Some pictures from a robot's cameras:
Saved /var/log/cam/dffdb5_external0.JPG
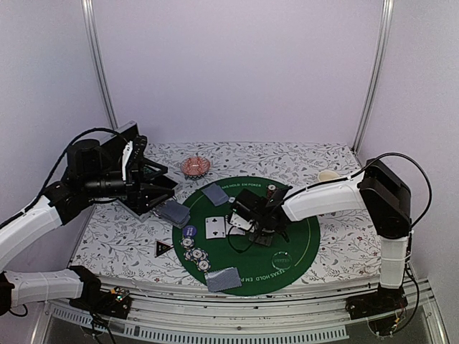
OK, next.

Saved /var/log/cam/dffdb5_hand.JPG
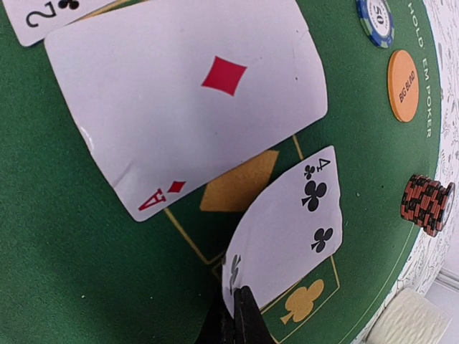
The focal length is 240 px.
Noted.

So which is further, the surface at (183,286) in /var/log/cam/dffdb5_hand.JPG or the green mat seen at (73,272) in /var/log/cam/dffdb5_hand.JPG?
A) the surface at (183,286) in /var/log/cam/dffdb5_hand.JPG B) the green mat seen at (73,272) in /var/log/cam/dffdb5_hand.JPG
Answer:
A)
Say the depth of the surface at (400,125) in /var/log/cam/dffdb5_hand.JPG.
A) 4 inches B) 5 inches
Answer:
B)
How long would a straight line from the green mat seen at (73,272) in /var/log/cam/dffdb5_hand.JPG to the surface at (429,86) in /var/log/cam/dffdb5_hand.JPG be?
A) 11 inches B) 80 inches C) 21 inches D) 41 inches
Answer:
A)
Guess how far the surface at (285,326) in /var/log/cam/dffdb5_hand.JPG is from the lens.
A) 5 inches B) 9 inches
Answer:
A)
